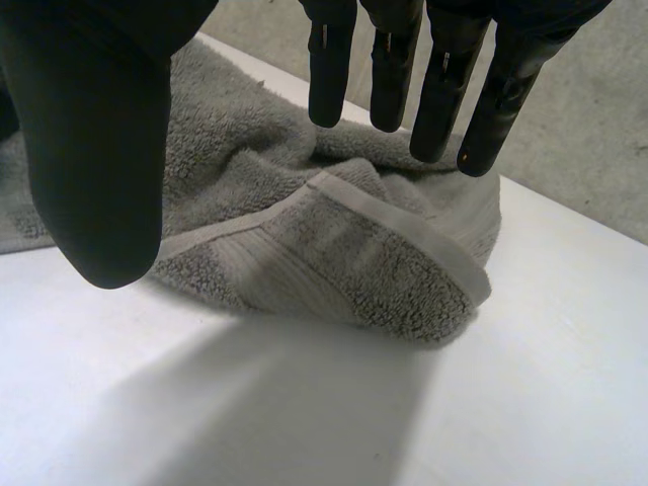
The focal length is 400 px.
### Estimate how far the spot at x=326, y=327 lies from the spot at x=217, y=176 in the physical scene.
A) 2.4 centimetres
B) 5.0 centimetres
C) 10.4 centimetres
C

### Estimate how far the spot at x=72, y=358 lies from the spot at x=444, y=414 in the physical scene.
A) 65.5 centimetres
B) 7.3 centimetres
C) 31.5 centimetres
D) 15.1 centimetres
D

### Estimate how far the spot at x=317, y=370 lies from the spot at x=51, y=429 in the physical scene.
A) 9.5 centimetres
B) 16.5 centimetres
A

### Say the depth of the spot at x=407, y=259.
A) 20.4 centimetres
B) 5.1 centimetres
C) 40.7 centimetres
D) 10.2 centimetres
A

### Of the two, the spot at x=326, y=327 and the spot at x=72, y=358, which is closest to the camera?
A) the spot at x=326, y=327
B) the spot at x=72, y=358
B

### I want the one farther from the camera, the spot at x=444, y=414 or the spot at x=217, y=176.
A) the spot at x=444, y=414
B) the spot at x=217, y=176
B

